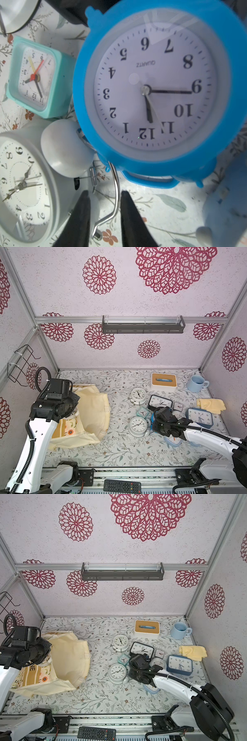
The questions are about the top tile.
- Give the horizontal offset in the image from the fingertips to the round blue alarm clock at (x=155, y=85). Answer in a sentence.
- The left/right gap between the gripper fingers and the round blue alarm clock at (x=155, y=85) measures 30mm to the right.
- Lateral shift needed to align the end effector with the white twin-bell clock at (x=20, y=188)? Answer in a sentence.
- Relative to the jaws, the side-to-side position of the white twin-bell clock at (x=20, y=188) is 86mm to the left.
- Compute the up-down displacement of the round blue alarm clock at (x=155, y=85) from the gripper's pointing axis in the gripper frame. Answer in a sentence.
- Measured in the wrist cam image, the round blue alarm clock at (x=155, y=85)'s vertical distance from the end effector's aim line is 68mm up.
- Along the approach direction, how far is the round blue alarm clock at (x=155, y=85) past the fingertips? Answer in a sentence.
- The forward distance from the fingertips along the approach axis to the round blue alarm clock at (x=155, y=85) is 23mm.
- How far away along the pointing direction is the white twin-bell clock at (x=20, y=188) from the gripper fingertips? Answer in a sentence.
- The fingertips would come level with the white twin-bell clock at (x=20, y=188) after a forward move of 32mm.
